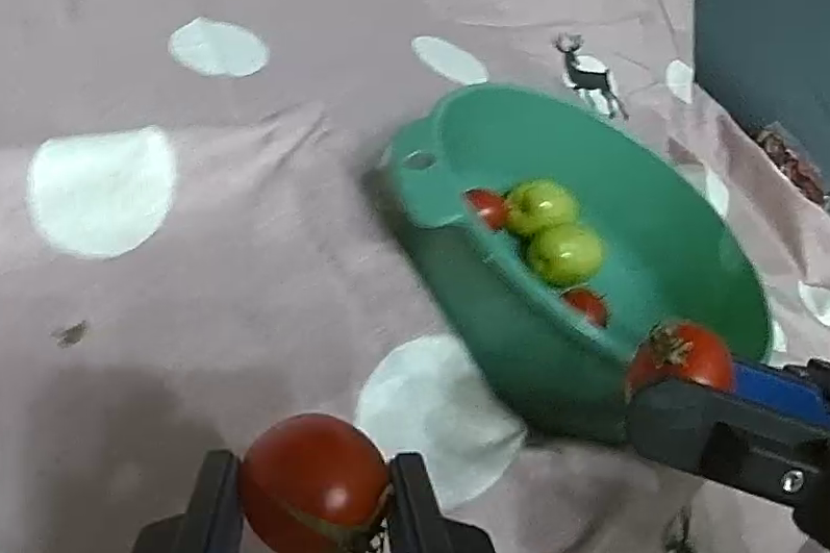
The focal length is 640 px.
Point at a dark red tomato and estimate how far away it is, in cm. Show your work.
Location: (310, 483)
Endpoints: (260, 538), (364, 434)
Span in the image = √((364 − 260)² + (538 − 434)²) = 147 px
Actual span ≈ 2.6 cm
Depth = focal length × actual span ÷ span in the image = 640 × 2.6 ÷ 147 = 11.3 cm
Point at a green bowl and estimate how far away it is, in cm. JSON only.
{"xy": [675, 257], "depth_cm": 34.7}
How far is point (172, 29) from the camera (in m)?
0.397
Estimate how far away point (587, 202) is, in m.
0.374
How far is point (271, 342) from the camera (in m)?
0.256
